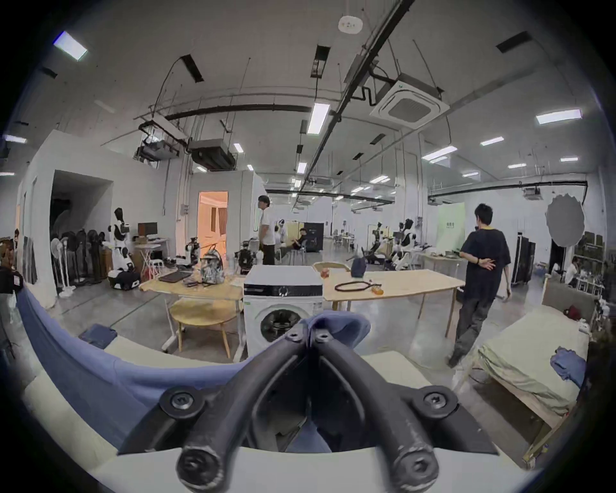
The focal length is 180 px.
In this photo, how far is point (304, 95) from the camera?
304.0 centimetres

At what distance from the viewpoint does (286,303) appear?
129.1 centimetres

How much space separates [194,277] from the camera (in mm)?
1500

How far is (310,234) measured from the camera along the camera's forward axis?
25.220 ft

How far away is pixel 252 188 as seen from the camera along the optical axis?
6.01 metres

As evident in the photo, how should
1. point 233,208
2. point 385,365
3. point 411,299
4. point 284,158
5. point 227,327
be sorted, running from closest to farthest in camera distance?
point 385,365 → point 227,327 → point 411,299 → point 233,208 → point 284,158

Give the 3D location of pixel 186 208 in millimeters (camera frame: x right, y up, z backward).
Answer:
(-4268, 1332, -5445)

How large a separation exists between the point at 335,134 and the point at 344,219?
384.3 centimetres

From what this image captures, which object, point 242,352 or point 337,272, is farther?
point 337,272

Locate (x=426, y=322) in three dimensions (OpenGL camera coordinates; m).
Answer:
(1.770, -1.139, -2.208)

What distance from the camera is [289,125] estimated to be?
20.322 feet

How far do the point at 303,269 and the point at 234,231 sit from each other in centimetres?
496.4

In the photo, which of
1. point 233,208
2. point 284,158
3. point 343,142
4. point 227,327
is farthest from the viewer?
point 284,158

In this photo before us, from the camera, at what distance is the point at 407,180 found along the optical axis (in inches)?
228.13

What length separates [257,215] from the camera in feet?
23.08

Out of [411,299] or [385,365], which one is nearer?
[385,365]

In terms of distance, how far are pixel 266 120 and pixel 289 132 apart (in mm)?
1294

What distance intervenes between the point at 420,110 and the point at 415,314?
337.1 cm

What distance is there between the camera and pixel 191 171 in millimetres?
5392

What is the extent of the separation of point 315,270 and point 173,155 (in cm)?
596.9

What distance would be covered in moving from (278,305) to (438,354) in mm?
1878

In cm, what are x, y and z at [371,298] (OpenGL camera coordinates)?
(51.1, -41.5, -137.0)
